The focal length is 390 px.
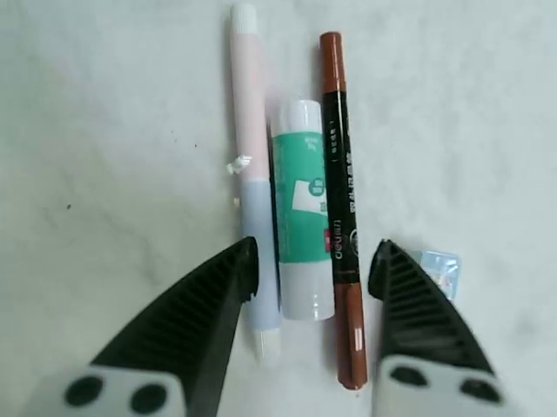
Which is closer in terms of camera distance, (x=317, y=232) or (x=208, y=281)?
(x=208, y=281)

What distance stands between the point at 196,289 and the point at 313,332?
0.227 ft

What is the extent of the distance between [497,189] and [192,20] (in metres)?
0.15

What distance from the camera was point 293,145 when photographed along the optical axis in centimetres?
14.7

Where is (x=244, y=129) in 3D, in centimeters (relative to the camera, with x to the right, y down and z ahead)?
(-1.7, -3.2, 15.8)

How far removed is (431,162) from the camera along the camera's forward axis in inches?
6.58

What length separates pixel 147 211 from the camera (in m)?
0.16

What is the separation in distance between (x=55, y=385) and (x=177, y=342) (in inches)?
0.96

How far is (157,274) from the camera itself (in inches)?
6.23

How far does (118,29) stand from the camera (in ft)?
0.53

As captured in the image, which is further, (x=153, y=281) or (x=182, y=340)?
(x=153, y=281)

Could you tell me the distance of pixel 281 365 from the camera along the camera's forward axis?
15.9 centimetres

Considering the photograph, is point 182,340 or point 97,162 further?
point 97,162

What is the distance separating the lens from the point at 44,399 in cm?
7.1

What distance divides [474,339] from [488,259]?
3.47 inches

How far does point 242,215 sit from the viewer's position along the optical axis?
15.9 centimetres

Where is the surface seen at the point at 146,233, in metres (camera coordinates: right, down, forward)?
(-0.057, 0.010, 0.159)

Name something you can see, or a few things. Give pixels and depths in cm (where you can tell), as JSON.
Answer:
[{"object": "brown marker", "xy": [341, 200], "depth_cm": 15.5}, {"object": "green-and-white glue stick", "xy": [302, 209], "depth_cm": 14.9}, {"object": "small pale-blue scrap", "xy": [435, 268]}]
